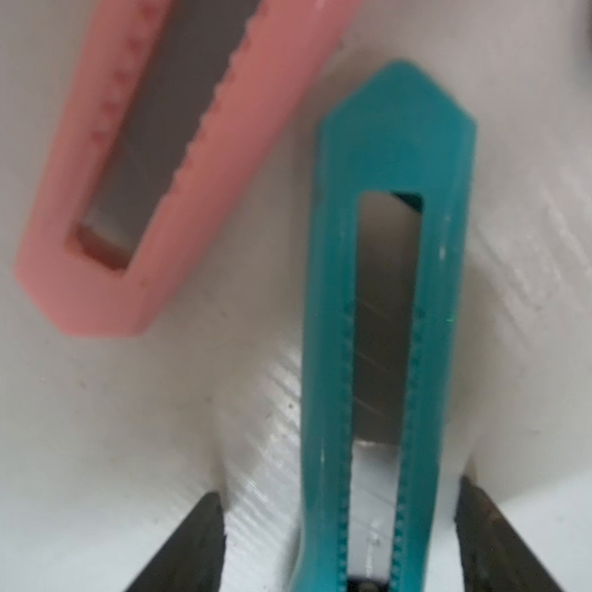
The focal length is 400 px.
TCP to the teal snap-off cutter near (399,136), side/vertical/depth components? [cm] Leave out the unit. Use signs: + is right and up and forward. +1.1, +8.0, +0.5
